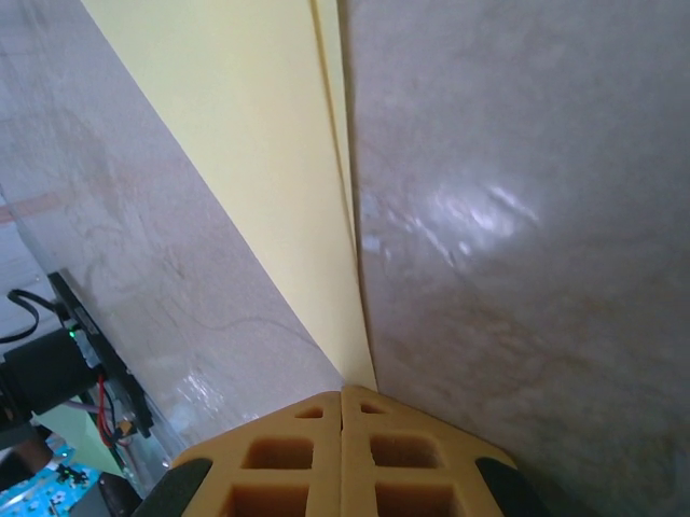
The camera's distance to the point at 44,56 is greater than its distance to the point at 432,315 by 9.5 centimetres.
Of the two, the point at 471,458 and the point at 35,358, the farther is the point at 35,358.
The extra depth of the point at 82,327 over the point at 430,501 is 32.4 centimetres.
